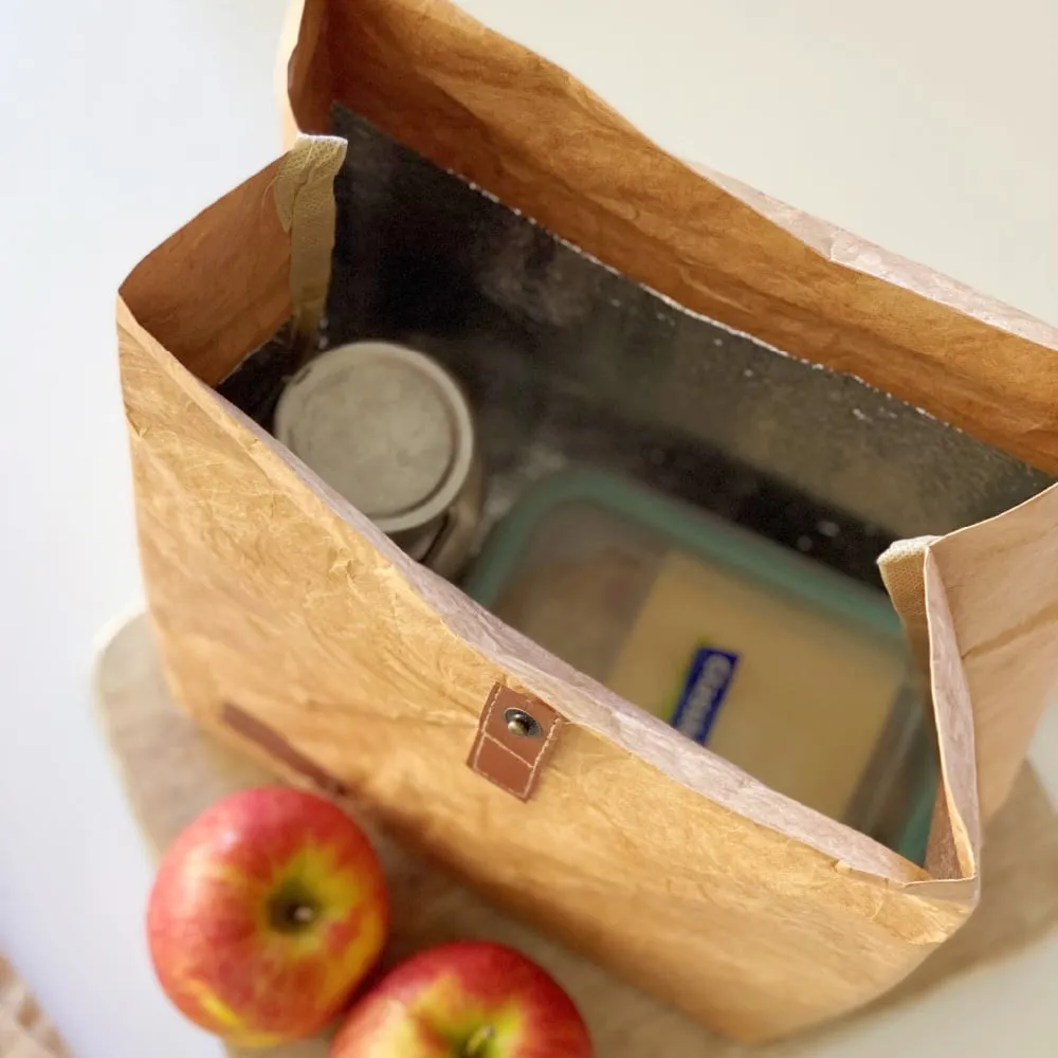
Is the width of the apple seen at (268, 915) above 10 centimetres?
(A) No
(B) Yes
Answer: (A)
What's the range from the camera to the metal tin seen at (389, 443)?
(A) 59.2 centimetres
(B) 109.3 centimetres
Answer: (A)
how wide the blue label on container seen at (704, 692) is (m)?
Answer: 0.015 metres
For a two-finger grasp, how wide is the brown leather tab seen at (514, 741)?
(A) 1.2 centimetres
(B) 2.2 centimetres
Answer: (B)
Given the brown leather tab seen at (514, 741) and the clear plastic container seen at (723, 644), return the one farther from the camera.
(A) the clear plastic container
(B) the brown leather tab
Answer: (A)
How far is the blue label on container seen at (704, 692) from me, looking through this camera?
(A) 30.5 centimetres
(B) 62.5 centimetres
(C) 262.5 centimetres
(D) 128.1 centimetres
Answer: (B)
